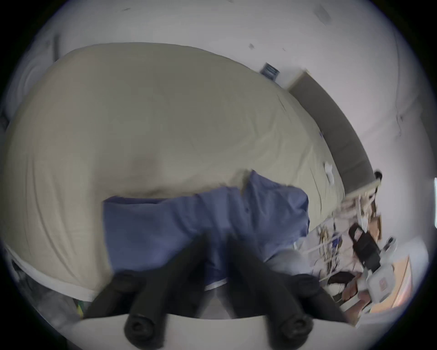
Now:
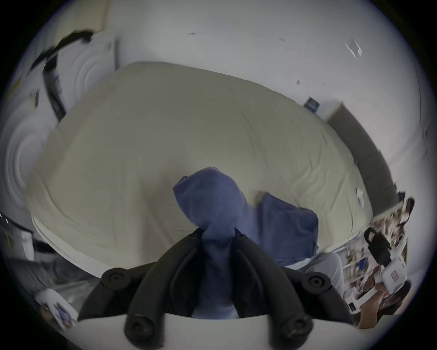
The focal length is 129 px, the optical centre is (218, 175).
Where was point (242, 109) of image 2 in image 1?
[162, 70]
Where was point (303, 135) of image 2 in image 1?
[250, 96]
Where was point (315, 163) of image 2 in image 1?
[264, 127]
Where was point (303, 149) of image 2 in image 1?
[246, 110]
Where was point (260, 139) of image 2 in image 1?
[175, 98]
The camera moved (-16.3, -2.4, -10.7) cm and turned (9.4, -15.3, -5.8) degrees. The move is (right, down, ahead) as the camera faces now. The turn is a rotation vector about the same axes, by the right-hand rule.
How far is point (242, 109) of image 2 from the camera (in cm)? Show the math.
Match in image 1: (162, 70)
Lens distortion: too large to triangulate
Depth by eye ≈ 51.5 cm
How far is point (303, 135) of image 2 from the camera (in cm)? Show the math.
Match in image 1: (250, 96)
Lens distortion: too large to triangulate
Depth by eye ≈ 58.0 cm
